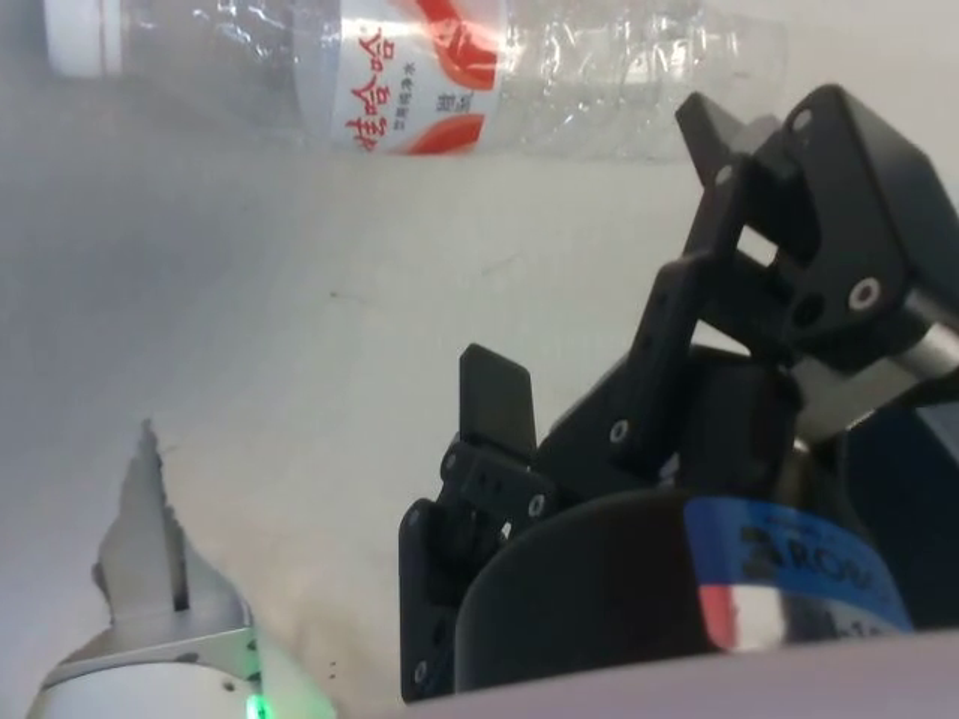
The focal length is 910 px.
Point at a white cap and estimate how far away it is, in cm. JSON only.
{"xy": [84, 29], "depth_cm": 23.7}
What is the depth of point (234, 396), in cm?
41.0
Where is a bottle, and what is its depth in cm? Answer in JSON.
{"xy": [561, 78], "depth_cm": 27.4}
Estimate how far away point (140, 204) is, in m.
0.329
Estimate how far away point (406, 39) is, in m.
0.250
